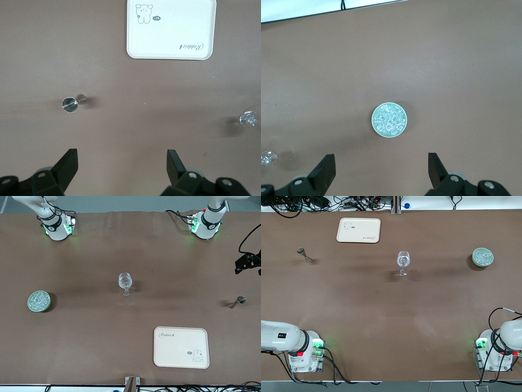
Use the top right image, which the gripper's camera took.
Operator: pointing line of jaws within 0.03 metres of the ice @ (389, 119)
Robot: no
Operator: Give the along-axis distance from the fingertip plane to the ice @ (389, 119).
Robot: 438 millimetres
